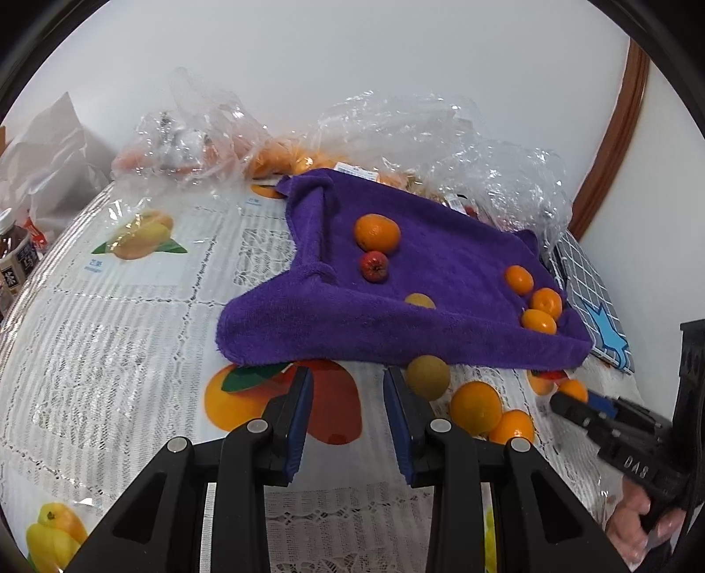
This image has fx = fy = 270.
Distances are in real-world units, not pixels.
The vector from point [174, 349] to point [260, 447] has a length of 3.7 inches.
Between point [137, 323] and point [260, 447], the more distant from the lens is point [137, 323].
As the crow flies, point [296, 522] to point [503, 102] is 24.9 inches.
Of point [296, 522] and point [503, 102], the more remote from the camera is point [503, 102].
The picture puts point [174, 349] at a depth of 5.0 inches.
